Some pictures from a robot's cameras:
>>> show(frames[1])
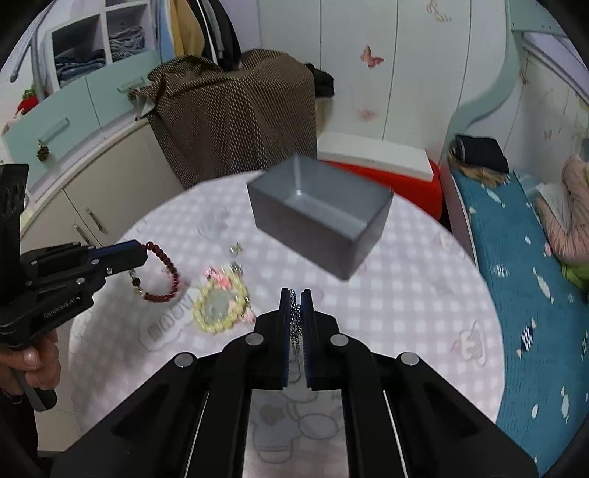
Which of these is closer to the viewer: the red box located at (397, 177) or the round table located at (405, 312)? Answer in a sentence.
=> In the depth comparison of the red box located at (397, 177) and the round table located at (405, 312), the closer one is the round table.
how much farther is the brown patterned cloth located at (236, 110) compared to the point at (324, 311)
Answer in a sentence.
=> The additional distance from the camera to the brown patterned cloth located at (236, 110), beyond the point at (324, 311), is 34.5 cm.
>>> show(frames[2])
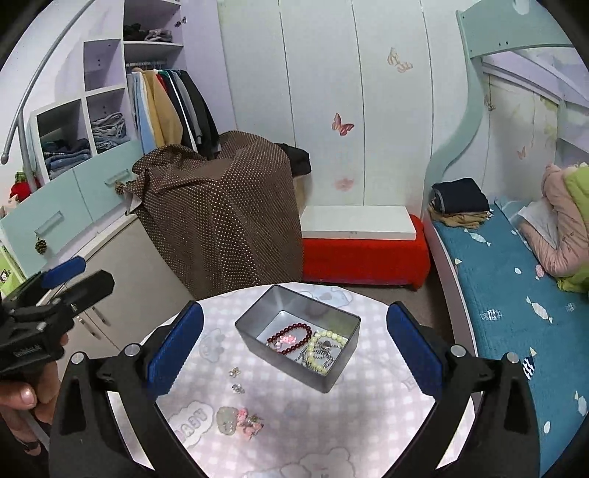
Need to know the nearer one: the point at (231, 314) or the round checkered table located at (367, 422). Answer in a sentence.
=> Of the point at (231, 314) and the round checkered table located at (367, 422), the camera is closer to the round checkered table located at (367, 422).
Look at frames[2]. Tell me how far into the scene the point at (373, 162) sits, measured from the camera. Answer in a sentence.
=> The point at (373, 162) has a depth from the camera of 119.5 cm.
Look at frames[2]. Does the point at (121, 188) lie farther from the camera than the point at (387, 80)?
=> No.
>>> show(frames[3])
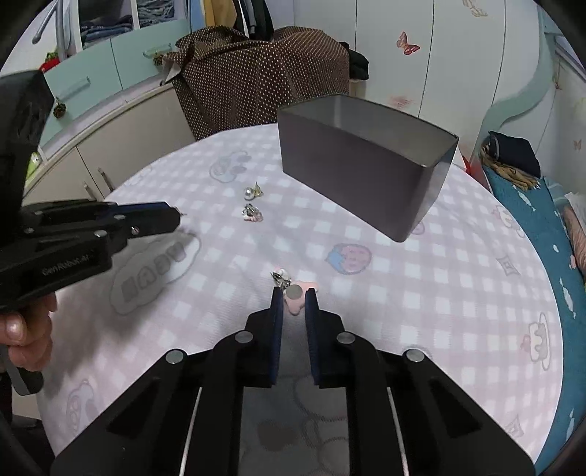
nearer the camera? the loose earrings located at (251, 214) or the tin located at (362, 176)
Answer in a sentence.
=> Between the loose earrings located at (251, 214) and the tin located at (362, 176), the one more in the foreground is the tin.
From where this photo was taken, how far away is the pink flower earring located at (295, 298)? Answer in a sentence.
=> Seen from the camera, the pink flower earring located at (295, 298) lies at a depth of 13.7 cm.
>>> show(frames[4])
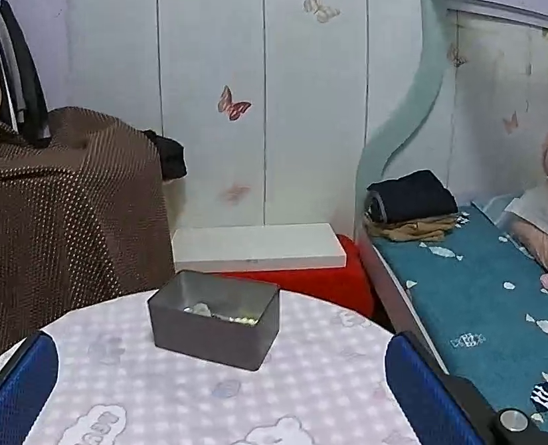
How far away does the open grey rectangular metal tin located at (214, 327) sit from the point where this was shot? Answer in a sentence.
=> The open grey rectangular metal tin located at (214, 327) has a depth from the camera of 45.4 cm.
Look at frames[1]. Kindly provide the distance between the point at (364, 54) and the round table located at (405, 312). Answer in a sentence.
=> Taking depth into account, the point at (364, 54) and the round table located at (405, 312) are 126.0 cm apart.
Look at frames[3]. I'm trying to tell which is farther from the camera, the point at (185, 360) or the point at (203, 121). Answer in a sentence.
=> Comparing the point at (203, 121) and the point at (185, 360), the more distant object is the point at (203, 121).
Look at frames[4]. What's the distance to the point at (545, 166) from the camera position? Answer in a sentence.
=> The camera's distance to the point at (545, 166) comes out to 131.2 cm.
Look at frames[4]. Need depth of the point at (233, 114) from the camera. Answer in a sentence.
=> The picture puts the point at (233, 114) at a depth of 152.7 cm.
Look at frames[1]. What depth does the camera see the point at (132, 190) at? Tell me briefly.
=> The camera depth at the point at (132, 190) is 69.9 cm.
